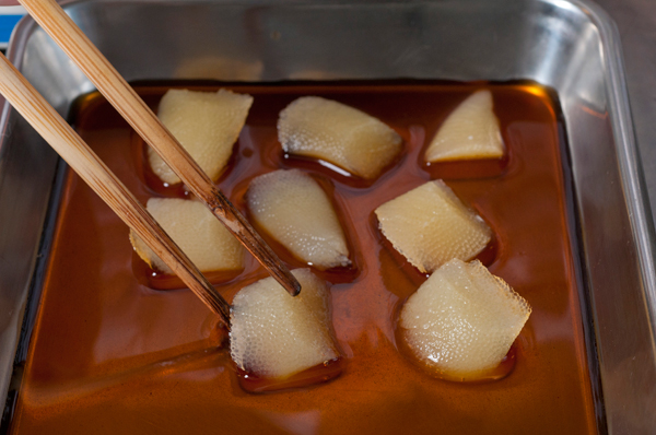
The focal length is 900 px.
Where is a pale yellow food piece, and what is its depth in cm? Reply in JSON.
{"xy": [463, 320], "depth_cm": 27.2}
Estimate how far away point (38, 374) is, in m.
0.279
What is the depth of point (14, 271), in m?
0.292
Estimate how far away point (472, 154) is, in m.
0.316
